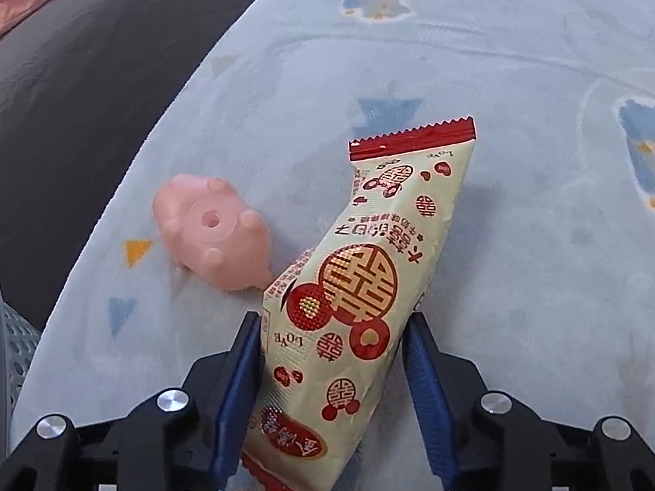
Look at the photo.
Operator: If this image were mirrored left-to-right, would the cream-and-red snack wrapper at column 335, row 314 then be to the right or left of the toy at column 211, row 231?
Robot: left
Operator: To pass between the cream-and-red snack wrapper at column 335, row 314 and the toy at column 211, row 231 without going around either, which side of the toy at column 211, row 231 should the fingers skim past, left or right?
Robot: right
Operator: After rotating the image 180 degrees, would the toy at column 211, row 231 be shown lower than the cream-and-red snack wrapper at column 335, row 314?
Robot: yes
